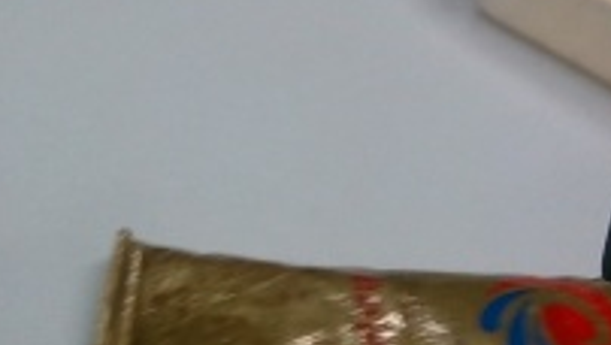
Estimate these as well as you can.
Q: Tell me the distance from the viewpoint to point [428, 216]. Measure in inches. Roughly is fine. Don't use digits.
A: Twelve inches.
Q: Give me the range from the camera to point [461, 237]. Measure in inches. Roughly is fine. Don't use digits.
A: Eleven inches.
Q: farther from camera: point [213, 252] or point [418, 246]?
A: Point [418, 246].
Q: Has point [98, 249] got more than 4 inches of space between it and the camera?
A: Yes.
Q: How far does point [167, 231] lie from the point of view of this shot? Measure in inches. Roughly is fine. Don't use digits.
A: Eleven inches.
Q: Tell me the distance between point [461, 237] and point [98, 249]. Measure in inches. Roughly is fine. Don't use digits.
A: Six inches.
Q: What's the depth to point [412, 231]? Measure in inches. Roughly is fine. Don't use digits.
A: Eleven inches.
